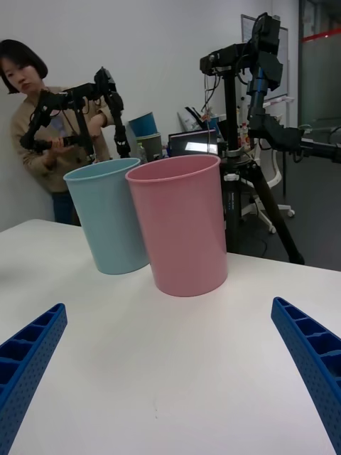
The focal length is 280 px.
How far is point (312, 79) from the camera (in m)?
4.50
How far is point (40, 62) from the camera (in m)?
1.23
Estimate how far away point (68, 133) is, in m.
1.40
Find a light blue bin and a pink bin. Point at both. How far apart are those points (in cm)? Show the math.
Light blue bin: pixel (103, 201), depth ≈ 53.6 cm
Pink bin: pixel (180, 215), depth ≈ 43.1 cm
Gap across the image ≈ 14.7 cm
Depth gap = 53.6 - 43.1 = 10.5 cm
Straight-line distance = √(gap across the image² + depth gap²) = √(14.7² + 10.5²) = 18.1 cm
